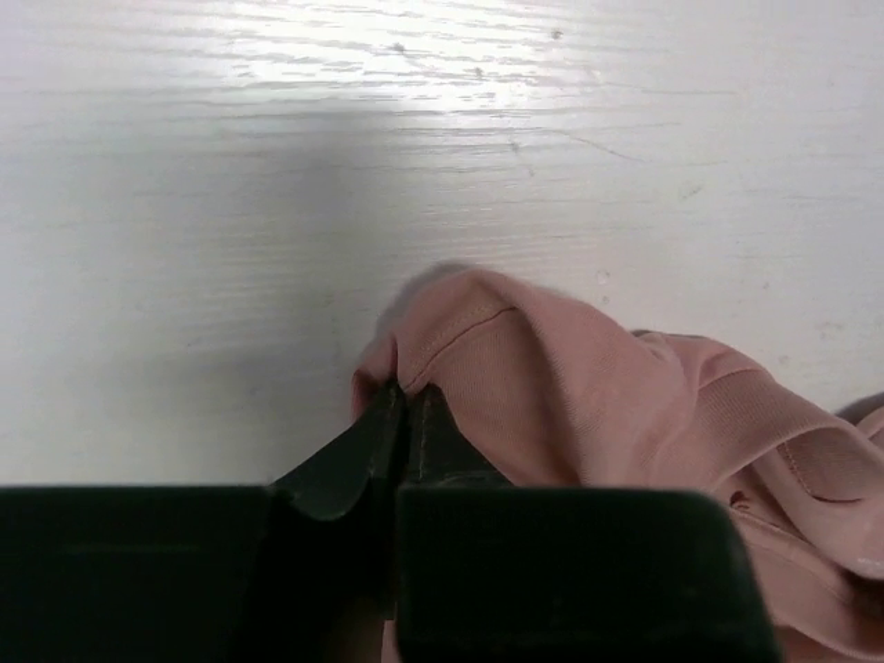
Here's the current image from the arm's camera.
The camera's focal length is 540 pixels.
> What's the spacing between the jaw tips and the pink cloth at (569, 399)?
About 4.2 cm.
